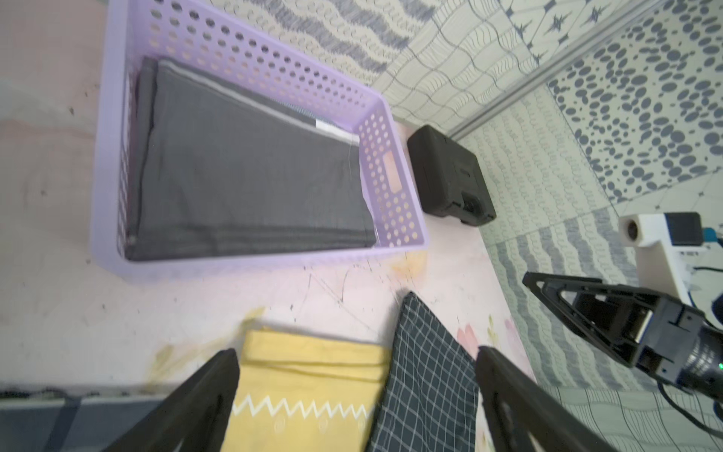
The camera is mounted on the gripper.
the surface at x=565, y=227 distance from viewpoint	599 mm
farther of the surface at x=65, y=242 and the surface at x=454, y=374	the surface at x=454, y=374
larger camera distance the surface at x=193, y=35 or the surface at x=524, y=435	the surface at x=193, y=35
